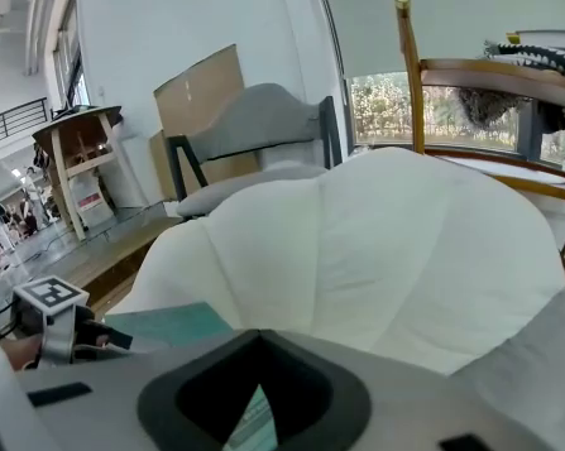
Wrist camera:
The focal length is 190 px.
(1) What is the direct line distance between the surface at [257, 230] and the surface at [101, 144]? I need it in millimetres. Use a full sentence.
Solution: The vector from the surface at [257, 230] to the surface at [101, 144] has a length of 2494 millimetres.
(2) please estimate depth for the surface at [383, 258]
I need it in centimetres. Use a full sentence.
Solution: From the lens, the surface at [383, 258] is about 29.8 centimetres away.
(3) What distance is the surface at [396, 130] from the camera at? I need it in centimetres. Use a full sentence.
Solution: The distance between the lens and the surface at [396, 130] is 85.9 centimetres.
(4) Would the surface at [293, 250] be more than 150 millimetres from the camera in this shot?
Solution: Yep
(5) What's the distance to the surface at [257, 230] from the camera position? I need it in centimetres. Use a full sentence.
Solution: The range from the camera to the surface at [257, 230] is 35.7 centimetres.
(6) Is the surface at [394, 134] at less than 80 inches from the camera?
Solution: Yep
